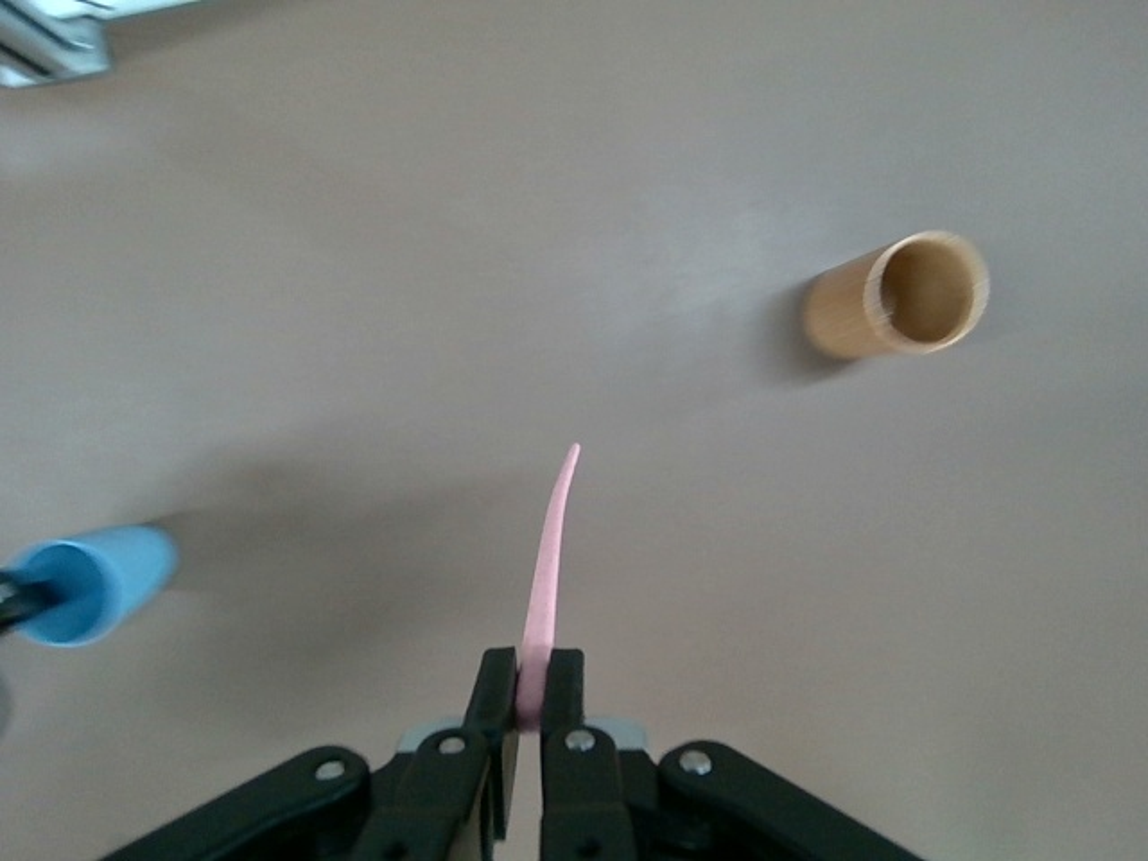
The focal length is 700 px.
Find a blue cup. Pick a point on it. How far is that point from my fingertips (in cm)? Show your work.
Where the fingertips would meet: at (532, 686), depth ≈ 16.4 cm
Blue cup: at (140, 555), depth ≈ 54.3 cm
Ahead = object depth − fingertip depth = 54.3 − 16.4 = 37.9 cm
Right of the fingertips ≈ -33.5 cm
Down from the fingertips ≈ 3.6 cm
Total distance = √(ahead² + right² + down²) = √(37.9² + (-33.5)² + 3.6²) = 50.7 cm
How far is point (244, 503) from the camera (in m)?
0.591
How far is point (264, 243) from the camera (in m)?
0.571
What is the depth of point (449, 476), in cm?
59.6
